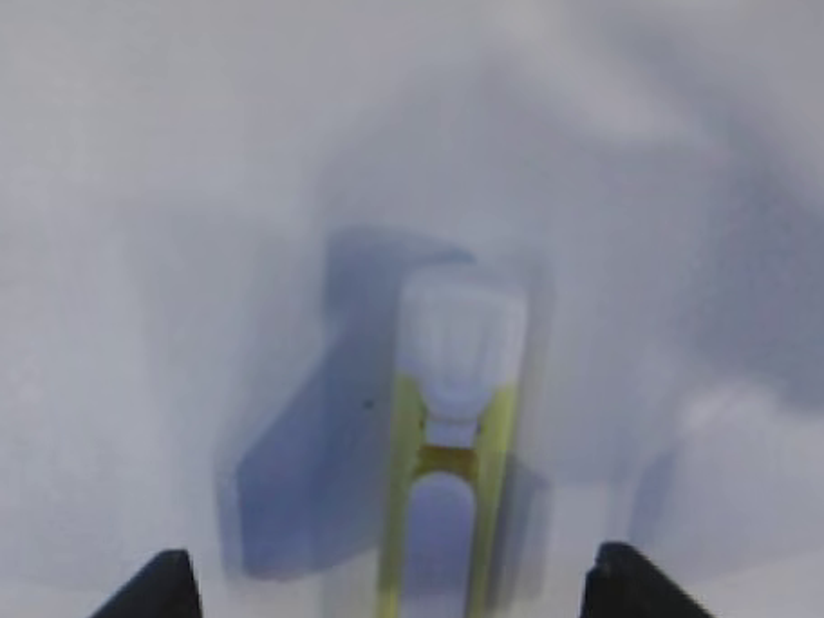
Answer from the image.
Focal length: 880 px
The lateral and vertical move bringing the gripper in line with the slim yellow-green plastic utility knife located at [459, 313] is 0.3 inches to the right and 1.5 inches up.
